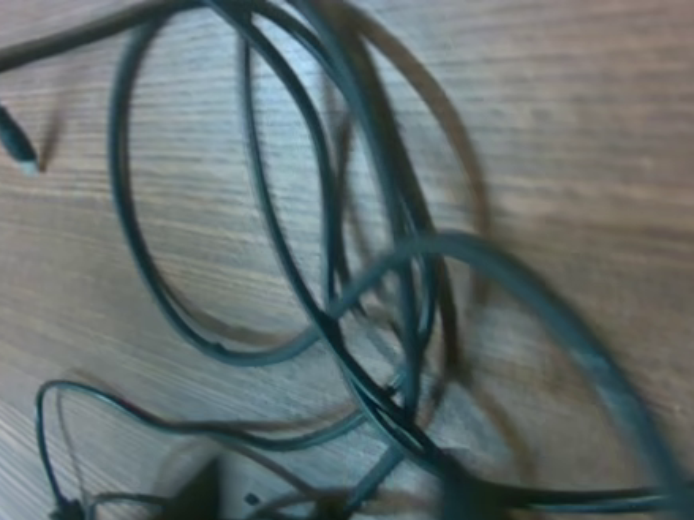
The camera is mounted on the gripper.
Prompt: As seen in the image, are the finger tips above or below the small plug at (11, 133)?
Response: below

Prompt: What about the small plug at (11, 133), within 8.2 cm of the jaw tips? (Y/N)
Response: N

